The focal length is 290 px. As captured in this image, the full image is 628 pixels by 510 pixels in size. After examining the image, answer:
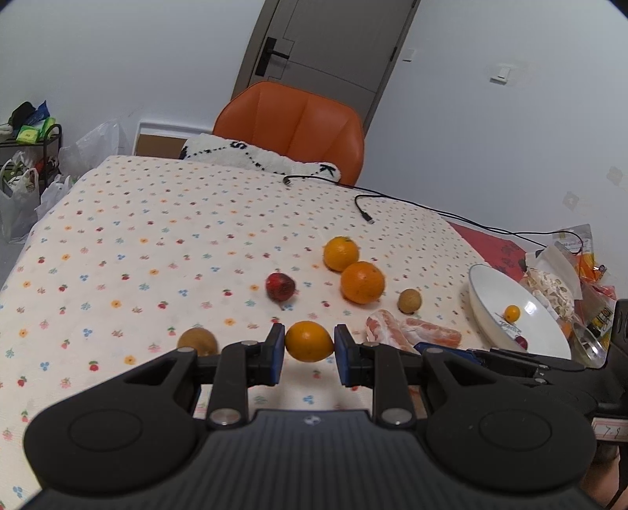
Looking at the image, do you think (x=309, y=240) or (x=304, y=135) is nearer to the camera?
(x=309, y=240)

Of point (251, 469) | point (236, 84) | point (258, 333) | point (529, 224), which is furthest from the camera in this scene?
point (236, 84)

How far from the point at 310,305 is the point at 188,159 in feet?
2.214

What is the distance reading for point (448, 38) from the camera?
1.101 metres

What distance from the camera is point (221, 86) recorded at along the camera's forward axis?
134.4 cm

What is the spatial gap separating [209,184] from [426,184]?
1197 mm

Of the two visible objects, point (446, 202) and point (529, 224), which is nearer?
point (529, 224)

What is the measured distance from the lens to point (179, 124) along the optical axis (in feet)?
4.567

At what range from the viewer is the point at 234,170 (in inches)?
18.57

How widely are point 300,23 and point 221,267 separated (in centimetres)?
164.3

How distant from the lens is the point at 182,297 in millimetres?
214

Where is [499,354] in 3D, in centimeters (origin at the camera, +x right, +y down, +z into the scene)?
(14.6, 7.2, 18.5)

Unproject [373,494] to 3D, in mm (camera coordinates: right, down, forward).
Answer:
(11, 40, 38)

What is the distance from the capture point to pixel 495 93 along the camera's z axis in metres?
0.919

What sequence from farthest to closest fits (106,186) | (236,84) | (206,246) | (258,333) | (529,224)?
(236,84), (529,224), (106,186), (206,246), (258,333)

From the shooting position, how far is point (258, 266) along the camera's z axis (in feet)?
0.922

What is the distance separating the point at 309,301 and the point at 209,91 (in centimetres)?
155.5

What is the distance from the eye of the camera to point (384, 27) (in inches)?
52.71

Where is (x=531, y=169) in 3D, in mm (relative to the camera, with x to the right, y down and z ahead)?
(815, -344, 818)

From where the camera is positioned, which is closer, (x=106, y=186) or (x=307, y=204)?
(x=106, y=186)

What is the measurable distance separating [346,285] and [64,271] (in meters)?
0.259

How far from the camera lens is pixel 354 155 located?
0.848 m

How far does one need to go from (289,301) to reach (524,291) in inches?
15.62
